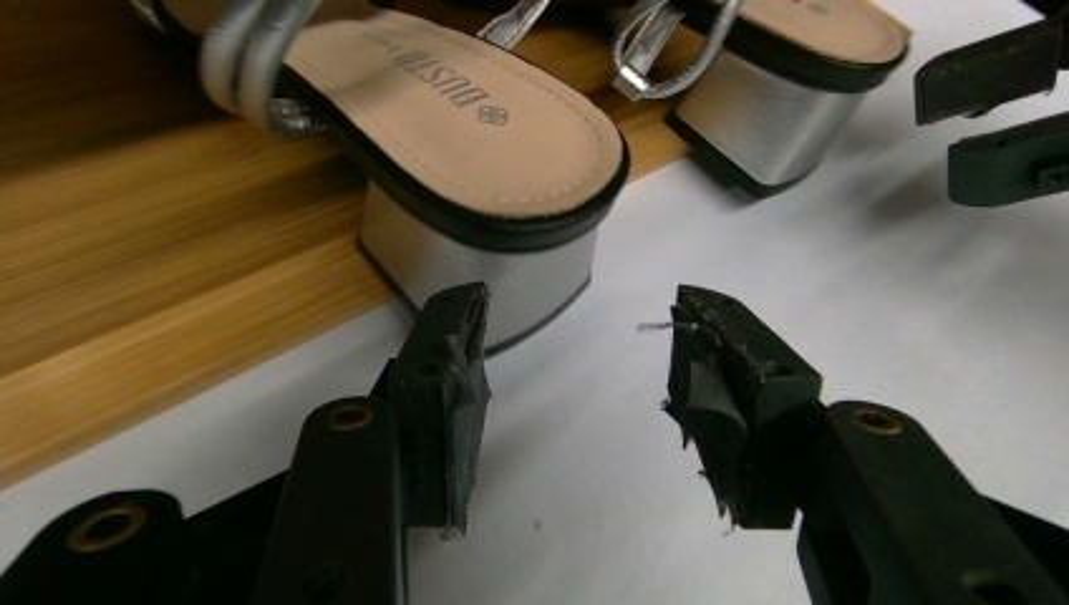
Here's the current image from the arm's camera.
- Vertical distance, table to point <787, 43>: 59 millimeters
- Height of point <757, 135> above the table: 29 millimeters
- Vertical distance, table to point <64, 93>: 0 millimeters
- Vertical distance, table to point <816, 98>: 49 millimeters
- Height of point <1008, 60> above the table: 63 millimeters
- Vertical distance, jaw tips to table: 46 millimeters
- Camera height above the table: 144 millimeters
